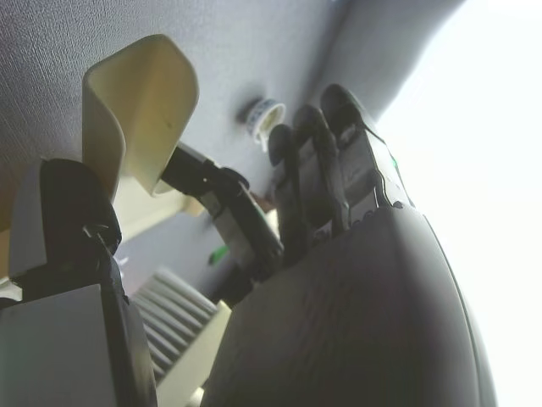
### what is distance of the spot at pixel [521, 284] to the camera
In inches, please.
15.1

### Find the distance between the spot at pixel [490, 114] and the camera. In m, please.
0.272

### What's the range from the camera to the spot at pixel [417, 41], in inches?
10.0

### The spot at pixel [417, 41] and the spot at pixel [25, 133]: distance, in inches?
11.6

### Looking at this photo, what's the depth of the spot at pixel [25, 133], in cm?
11.3

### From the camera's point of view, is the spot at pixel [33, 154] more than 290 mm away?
No.

